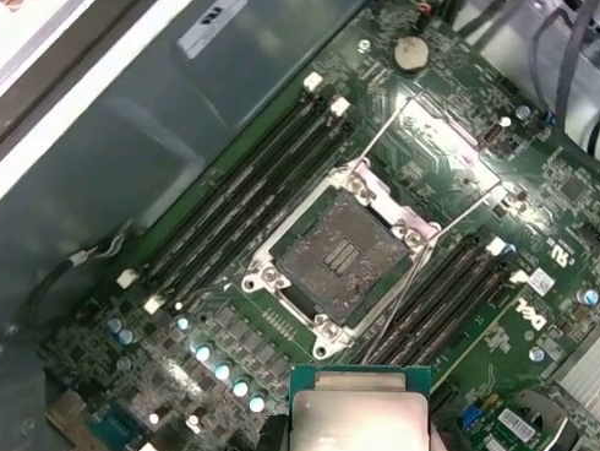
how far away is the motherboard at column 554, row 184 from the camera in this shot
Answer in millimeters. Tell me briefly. It's roughly 275 millimeters from the lens.
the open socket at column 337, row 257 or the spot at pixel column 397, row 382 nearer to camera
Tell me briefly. The spot at pixel column 397, row 382 is closer to the camera.
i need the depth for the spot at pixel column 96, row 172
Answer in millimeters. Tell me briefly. About 195 millimeters.
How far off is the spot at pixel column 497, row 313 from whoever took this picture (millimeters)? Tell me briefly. Approximately 238 millimeters.
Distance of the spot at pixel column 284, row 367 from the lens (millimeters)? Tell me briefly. 270 millimeters or so.
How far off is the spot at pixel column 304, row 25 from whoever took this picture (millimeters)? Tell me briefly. Its depth is about 244 millimeters.
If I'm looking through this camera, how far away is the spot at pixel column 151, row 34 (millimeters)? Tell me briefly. Estimated at 134 millimeters.
